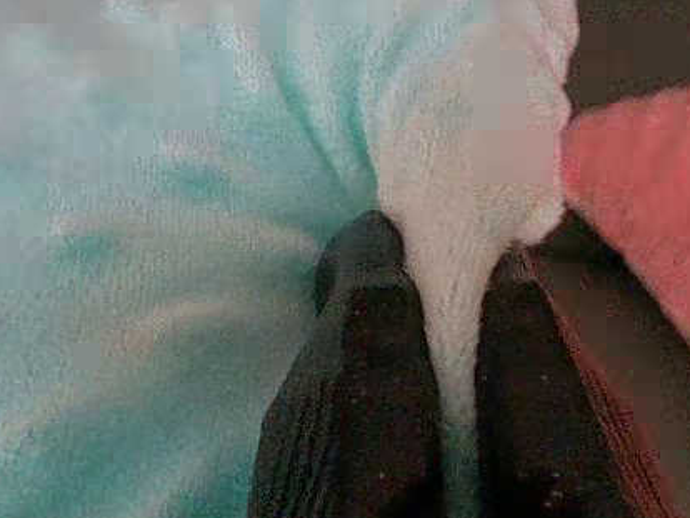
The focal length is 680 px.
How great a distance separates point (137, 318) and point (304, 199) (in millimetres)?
33

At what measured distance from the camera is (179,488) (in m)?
0.08

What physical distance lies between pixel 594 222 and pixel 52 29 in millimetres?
298

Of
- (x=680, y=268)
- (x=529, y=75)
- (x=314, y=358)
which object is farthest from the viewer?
(x=680, y=268)

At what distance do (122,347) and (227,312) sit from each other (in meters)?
0.01

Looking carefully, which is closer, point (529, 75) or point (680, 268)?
point (529, 75)

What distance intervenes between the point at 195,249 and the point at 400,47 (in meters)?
0.04

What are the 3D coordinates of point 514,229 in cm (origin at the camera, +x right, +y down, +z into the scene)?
(2.0, -0.4, 7.8)

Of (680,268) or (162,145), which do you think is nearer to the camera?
(162,145)

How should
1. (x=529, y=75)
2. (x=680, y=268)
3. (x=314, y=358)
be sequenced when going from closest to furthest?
1. (x=314, y=358)
2. (x=529, y=75)
3. (x=680, y=268)

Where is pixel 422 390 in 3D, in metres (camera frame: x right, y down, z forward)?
(0.007, 0.012, 0.064)

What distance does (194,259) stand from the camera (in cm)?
9.7

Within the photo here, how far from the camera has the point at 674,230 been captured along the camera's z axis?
1.028 ft

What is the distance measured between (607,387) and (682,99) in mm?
363

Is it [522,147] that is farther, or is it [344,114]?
[344,114]

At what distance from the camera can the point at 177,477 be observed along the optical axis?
78 mm

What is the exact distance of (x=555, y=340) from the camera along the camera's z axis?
6.8cm

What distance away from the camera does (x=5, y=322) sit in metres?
0.09

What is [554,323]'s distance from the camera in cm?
6.9

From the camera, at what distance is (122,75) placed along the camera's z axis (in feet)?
0.37

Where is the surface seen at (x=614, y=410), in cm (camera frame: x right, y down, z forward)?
(2.5, 1.4, 6.4)

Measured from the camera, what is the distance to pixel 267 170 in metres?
0.11

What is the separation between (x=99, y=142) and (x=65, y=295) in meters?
0.03
